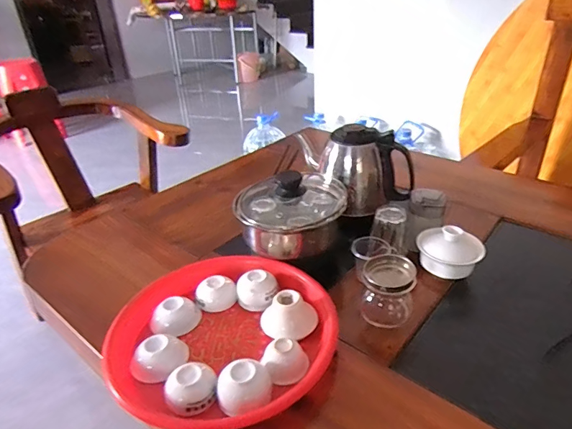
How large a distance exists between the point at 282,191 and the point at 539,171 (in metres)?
1.261

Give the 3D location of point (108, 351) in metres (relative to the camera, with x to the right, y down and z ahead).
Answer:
(-0.194, 0.150, 0.460)

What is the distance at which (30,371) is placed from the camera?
1387 mm

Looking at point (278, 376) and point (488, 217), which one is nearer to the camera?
point (278, 376)

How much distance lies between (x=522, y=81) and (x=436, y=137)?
516mm

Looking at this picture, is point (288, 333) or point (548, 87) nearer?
point (288, 333)

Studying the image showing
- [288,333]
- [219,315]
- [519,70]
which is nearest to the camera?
[288,333]

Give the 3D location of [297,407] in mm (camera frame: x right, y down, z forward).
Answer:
(12, 197, 426)

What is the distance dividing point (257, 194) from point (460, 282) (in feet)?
1.052

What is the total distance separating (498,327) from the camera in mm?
496

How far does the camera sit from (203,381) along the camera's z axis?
42.1 cm

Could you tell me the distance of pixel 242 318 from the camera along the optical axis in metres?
0.528

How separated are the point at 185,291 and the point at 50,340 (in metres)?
1.212

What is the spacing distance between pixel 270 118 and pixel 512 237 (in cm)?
162.6

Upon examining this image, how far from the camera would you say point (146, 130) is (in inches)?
62.70

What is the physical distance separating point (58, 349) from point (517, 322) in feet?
4.814

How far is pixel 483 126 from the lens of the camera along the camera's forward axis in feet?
5.441

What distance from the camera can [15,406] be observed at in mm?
1280

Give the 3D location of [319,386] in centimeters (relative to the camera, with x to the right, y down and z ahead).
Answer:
(3.6, 18.7, 45.4)

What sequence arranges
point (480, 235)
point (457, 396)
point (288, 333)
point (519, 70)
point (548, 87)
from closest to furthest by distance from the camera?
point (457, 396), point (288, 333), point (480, 235), point (548, 87), point (519, 70)

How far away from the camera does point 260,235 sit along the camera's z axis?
1.947 ft

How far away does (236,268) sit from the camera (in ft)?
1.901

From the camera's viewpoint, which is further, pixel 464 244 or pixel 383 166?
pixel 383 166
